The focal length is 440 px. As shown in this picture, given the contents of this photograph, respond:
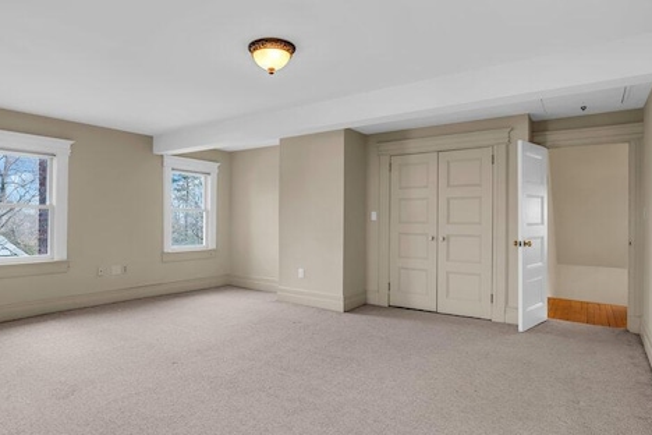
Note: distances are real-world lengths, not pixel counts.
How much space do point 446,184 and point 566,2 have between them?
2.93 metres

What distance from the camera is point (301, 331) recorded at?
4.45 metres

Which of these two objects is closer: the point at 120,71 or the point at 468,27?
the point at 468,27

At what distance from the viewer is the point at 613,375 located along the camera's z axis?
11.2 feet

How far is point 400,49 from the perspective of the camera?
3203mm

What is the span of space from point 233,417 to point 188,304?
3364 mm

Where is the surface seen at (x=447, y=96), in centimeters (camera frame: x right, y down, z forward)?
(102, -102, 382)

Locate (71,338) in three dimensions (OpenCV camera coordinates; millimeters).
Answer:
(-2416, 1146, 3952)

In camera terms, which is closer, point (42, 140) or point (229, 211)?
point (42, 140)

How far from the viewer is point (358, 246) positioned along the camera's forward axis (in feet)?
18.7

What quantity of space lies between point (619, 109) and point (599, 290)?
11.7 feet

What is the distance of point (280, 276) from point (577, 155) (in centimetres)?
470

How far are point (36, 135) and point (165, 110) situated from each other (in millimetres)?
1531

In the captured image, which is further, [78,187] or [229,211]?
[229,211]

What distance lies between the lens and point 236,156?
288 inches

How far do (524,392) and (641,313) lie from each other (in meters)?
2.41

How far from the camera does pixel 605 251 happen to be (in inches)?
281

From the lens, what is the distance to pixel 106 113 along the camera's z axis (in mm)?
4806

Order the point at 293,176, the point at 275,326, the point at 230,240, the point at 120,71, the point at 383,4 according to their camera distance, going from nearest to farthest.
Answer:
the point at 383,4, the point at 120,71, the point at 275,326, the point at 293,176, the point at 230,240

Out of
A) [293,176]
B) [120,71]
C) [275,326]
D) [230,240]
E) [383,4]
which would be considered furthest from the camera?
[230,240]

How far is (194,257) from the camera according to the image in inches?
265

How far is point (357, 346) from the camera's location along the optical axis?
3.97 m

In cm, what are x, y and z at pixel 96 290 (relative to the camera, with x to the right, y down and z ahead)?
(-298, 95, 543)
